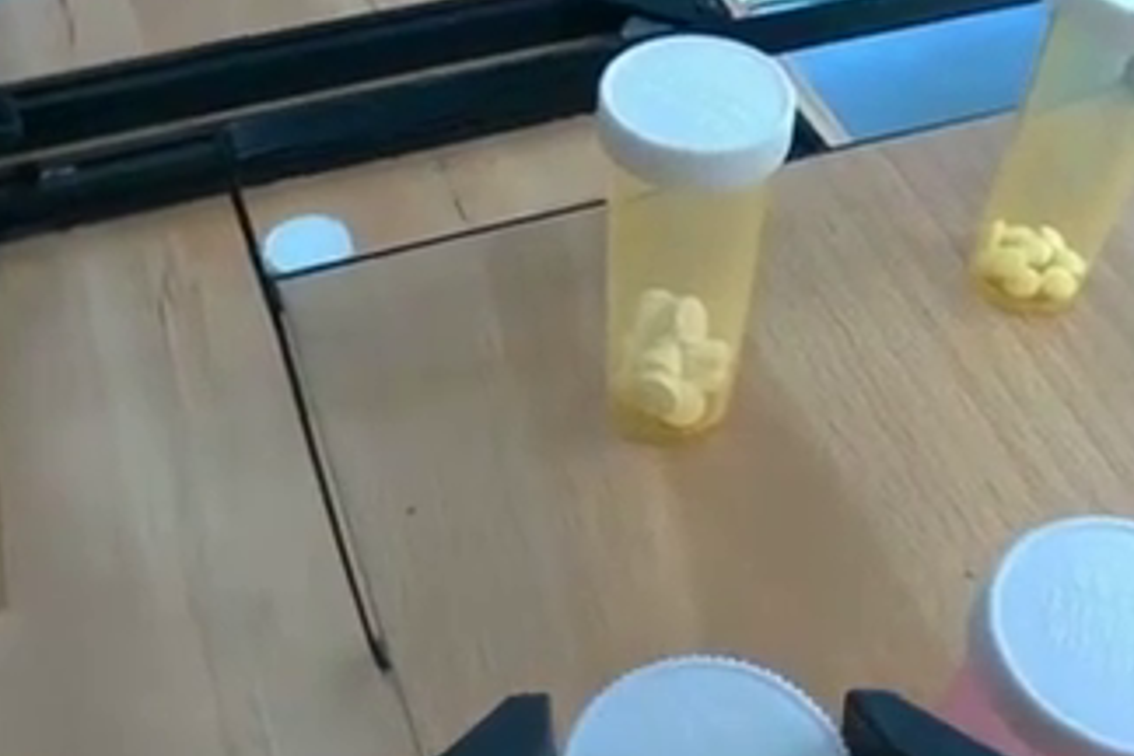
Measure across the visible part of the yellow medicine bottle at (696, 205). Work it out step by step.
Real span ≈ 6.3 cm
Opposite edges: (696, 36), (696, 435)
Apparent span = 435 − 36 = 399 px
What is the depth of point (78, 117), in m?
0.452
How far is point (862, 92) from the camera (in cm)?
47.5
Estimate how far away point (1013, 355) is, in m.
0.209
